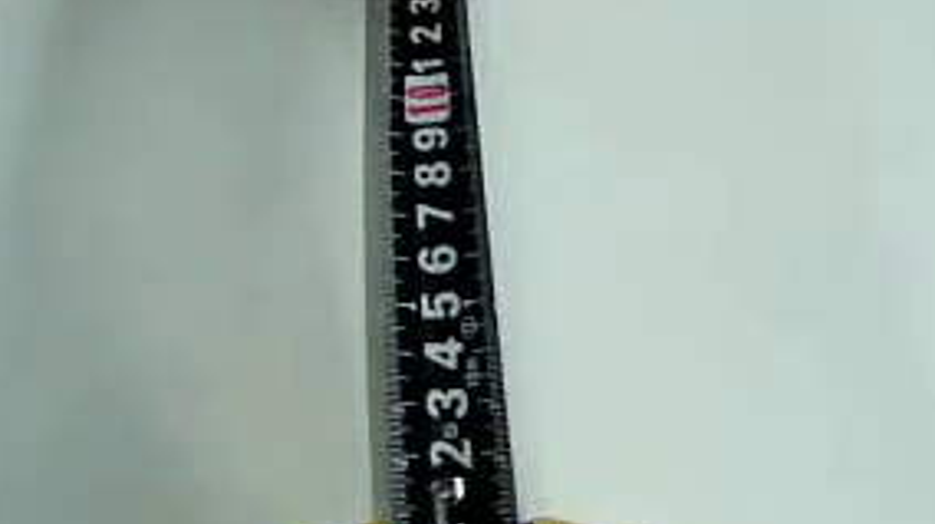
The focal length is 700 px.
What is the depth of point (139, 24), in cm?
18.4
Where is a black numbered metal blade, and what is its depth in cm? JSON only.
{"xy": [446, 410], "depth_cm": 12.9}
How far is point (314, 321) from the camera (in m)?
0.148
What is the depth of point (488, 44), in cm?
18.2
